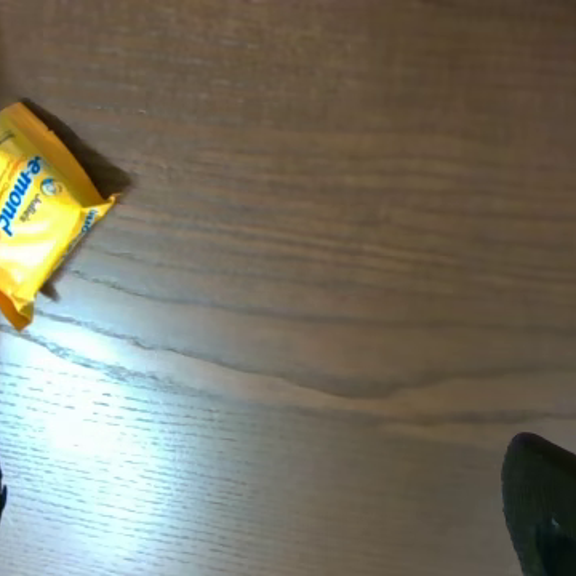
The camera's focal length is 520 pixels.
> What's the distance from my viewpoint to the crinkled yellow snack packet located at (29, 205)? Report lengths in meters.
The depth of the crinkled yellow snack packet located at (29, 205) is 0.22 meters.
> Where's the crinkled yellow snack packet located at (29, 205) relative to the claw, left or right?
The lateral correction needed for the crinkled yellow snack packet located at (29, 205) is to the left.
